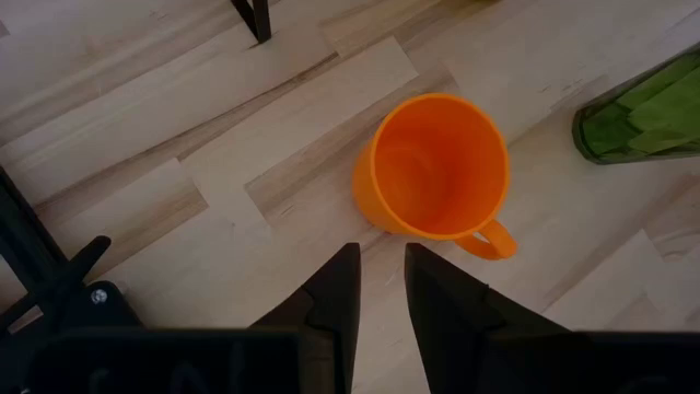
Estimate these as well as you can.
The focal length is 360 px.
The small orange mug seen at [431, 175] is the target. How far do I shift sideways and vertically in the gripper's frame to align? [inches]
The gripper should go 2.1 in to the right and 0.9 in down.
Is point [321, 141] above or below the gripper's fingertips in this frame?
In the frame, point [321, 141] is above the gripper's fingertips.
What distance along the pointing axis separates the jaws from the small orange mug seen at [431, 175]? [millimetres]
Roughly 183 mm ahead of the tips.
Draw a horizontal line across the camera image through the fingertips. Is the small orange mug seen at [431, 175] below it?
No.
